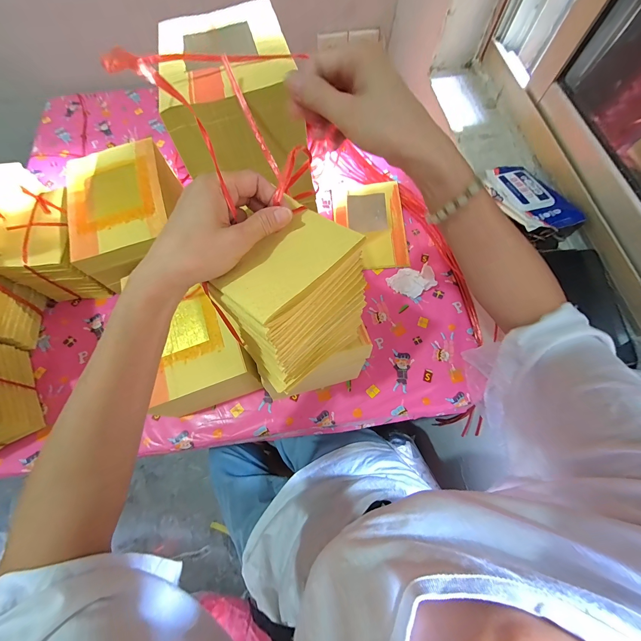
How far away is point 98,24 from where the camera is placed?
0.900 metres

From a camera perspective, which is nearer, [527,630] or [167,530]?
[527,630]

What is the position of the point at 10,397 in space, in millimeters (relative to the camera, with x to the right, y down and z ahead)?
(-508, 126, 454)

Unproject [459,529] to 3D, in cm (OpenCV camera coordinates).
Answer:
(11.6, 17.5, 23.2)

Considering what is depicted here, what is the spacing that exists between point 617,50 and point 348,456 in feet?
2.604

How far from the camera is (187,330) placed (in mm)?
433

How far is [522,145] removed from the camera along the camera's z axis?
0.517 metres

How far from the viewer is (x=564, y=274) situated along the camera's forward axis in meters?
0.432

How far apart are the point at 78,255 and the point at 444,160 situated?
20.70 inches

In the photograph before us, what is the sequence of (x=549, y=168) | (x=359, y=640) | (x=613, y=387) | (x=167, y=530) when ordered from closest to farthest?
(x=359, y=640) → (x=613, y=387) → (x=549, y=168) → (x=167, y=530)

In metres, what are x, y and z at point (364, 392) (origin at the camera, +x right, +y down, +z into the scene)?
(0.082, 0.133, 0.510)

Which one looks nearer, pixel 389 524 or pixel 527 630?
pixel 527 630

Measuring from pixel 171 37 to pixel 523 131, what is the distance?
59.6 cm

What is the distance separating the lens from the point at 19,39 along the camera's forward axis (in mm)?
811

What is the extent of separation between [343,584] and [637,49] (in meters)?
0.730

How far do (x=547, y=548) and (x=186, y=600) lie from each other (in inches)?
11.26

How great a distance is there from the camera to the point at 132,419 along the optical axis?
0.713 ft

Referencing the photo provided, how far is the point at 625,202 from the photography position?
1.216 feet

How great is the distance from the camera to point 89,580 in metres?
0.185

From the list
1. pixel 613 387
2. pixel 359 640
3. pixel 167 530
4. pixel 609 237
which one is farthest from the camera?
pixel 167 530

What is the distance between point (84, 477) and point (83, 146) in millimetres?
907

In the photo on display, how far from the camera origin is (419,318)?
55.6cm
